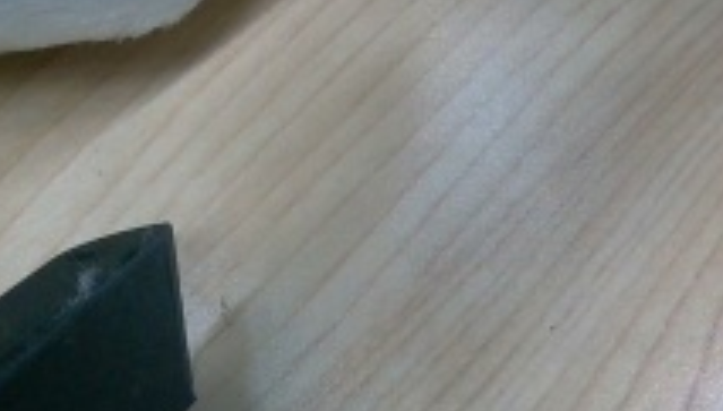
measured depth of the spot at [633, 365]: 3.7 inches
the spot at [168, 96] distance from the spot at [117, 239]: 1.7 inches
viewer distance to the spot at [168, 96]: 4.8 inches
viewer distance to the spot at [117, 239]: 3.3 inches
